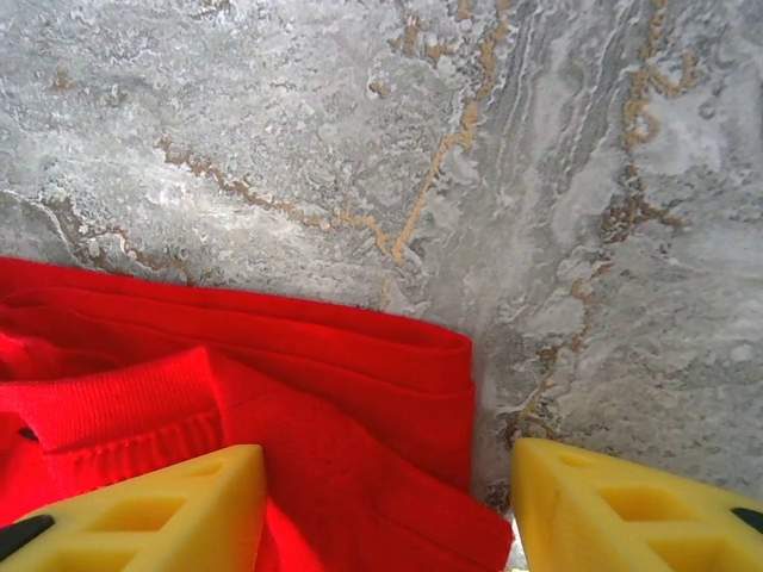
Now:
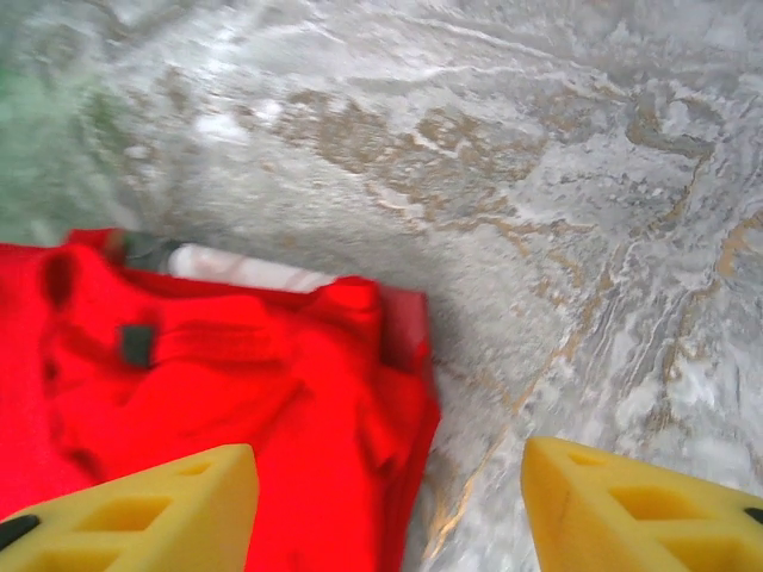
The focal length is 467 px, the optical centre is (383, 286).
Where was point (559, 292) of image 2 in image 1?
[436, 35]
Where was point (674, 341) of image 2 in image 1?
[639, 65]
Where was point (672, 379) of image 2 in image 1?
[643, 136]
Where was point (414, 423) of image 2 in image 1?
moved
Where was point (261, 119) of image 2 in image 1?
out of view
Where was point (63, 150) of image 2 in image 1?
out of view
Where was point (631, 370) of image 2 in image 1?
[569, 138]
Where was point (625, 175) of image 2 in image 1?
out of view
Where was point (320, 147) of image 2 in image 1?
out of view
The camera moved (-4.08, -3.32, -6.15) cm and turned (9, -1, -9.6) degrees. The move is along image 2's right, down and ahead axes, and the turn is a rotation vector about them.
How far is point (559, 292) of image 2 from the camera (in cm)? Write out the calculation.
Match in image 1: (436, 35)
Lens distortion: small
Without the rotation = (436, 35) rotated by (-9, 1, 9.6) degrees = (473, 134)
Shift in y = 134 − 292 = -158 px
Pixels from centre = 134 − 286 = -152 px
Depth = (focal length × move down − pixels from centre × move ahead) ÷ shift = (467 × (-3.32) − (-152) × (-6.15)) ÷ (-158) = (-1550.44 − 934.8) ÷ (-158) = -2485.24 ÷ (-158) = 15.7 cm
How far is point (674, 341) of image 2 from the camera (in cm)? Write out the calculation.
Match in image 1: (639, 65)
Lens distortion: small
Without the rotation = (639, 65) rotated by (-9, 1, 9.6) degrees = (662, 191)
Shift in y = 191 − 341 = -150 px
Pixels from centre = 191 − 286 = -95 px
Depth = (focal length × move down − pixels from centre × move ahead) ÷ shift = (467 × (-3.32) − (-95) × (-6.15)) ÷ (-150) = (-1550.44 − 584.25) ÷ (-150) = -2134.69 ÷ (-150) = 14.2 cm
